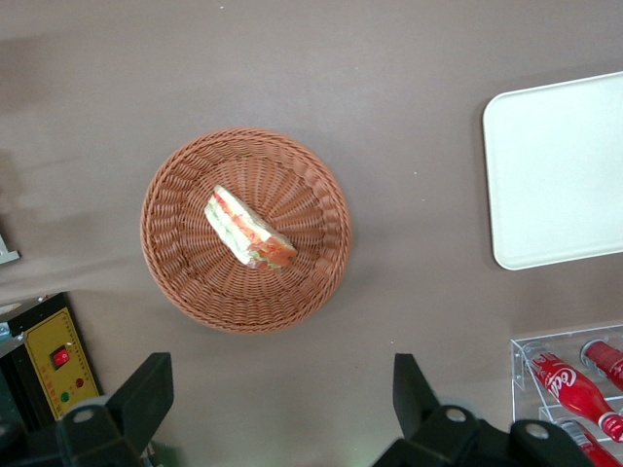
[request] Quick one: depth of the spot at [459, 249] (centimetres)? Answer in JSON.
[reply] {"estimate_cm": 58.5}
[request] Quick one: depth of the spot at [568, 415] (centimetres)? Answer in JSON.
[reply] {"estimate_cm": 54.5}
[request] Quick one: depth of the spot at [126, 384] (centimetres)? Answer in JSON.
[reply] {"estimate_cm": 12.2}
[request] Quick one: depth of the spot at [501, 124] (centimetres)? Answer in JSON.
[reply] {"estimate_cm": 54.1}
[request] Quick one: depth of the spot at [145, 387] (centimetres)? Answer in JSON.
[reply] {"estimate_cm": 12.5}
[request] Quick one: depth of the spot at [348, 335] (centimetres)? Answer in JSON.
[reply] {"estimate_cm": 61.6}
